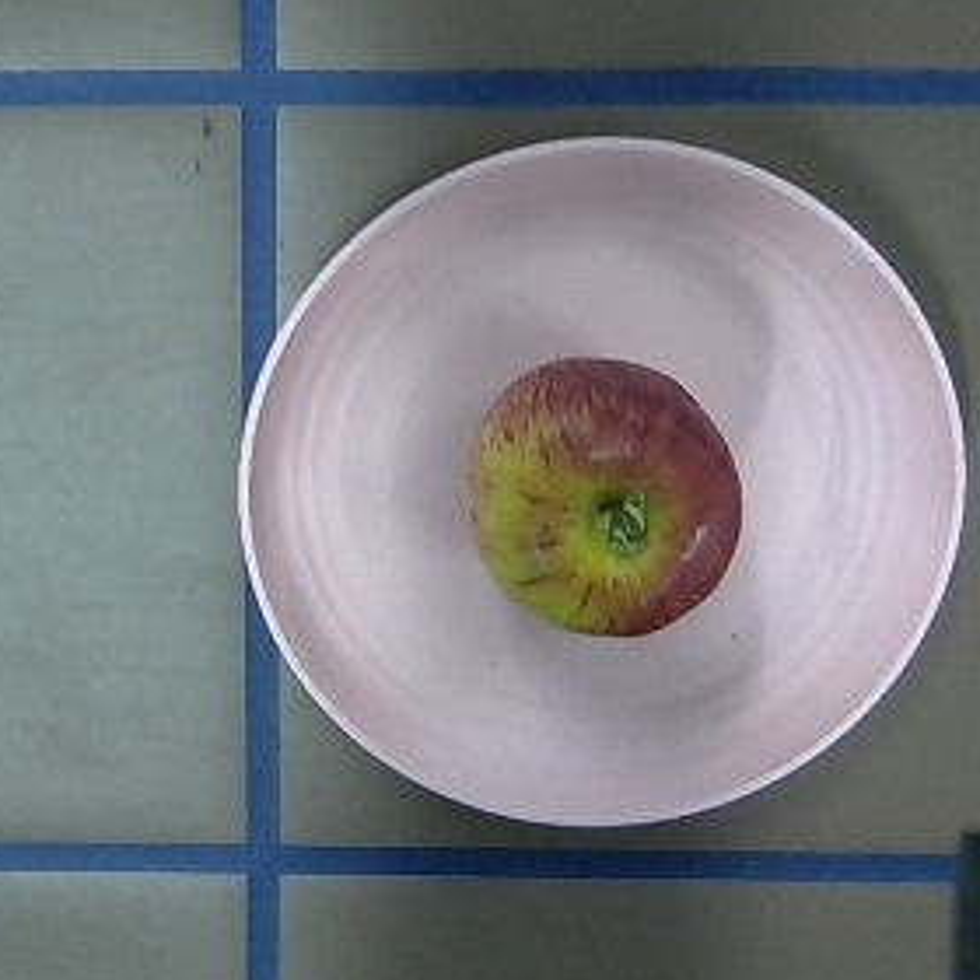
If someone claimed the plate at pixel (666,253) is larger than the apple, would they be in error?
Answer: no
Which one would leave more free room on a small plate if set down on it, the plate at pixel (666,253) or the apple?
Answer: the apple
